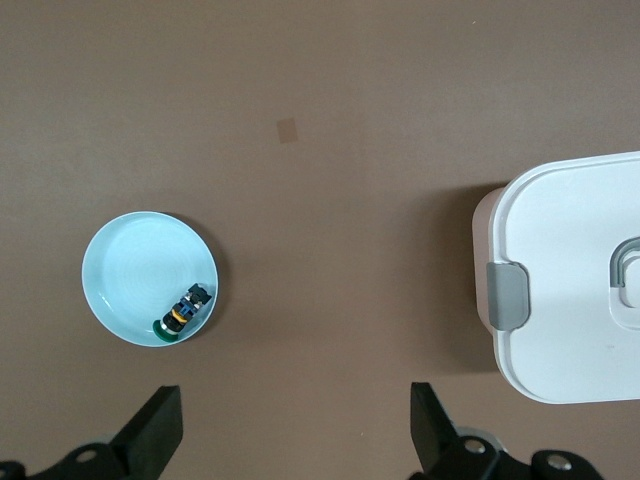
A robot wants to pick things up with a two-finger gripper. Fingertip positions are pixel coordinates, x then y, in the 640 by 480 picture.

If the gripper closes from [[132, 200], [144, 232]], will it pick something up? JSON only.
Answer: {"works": true}

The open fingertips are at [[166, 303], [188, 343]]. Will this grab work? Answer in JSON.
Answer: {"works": true}

